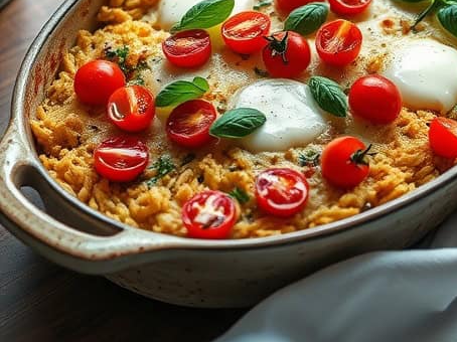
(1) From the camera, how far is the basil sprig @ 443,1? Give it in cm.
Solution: about 105.1 cm
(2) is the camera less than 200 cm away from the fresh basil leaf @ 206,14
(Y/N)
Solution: Y
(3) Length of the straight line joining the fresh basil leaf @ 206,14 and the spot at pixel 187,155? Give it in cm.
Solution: about 9.1 cm
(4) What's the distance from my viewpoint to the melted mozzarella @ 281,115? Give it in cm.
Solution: about 99.1 cm
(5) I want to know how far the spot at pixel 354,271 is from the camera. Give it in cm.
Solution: about 93.5 cm
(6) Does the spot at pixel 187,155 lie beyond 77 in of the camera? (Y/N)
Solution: N
